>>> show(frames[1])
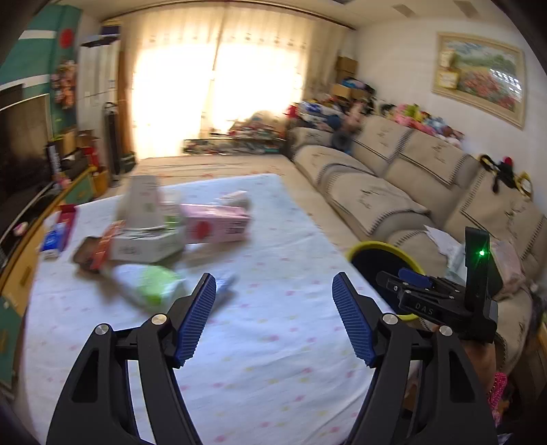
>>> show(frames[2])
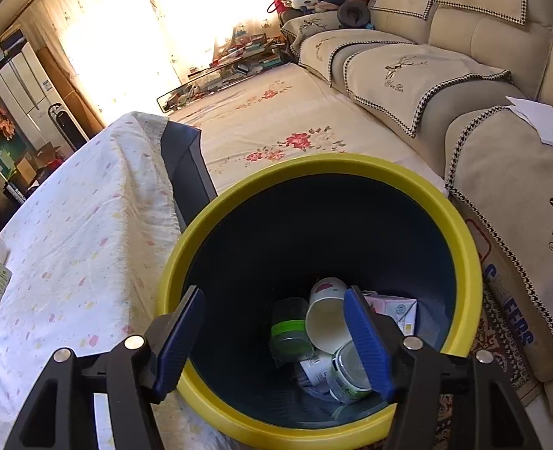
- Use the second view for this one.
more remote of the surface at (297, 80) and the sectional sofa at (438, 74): the surface at (297, 80)
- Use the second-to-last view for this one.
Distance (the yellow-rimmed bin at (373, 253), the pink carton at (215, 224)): 40 cm
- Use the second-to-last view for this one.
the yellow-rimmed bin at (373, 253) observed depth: 50 cm
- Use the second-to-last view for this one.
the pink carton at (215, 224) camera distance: 32 cm
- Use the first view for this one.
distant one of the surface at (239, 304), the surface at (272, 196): the surface at (272, 196)
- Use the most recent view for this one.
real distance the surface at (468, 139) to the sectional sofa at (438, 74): 32 cm
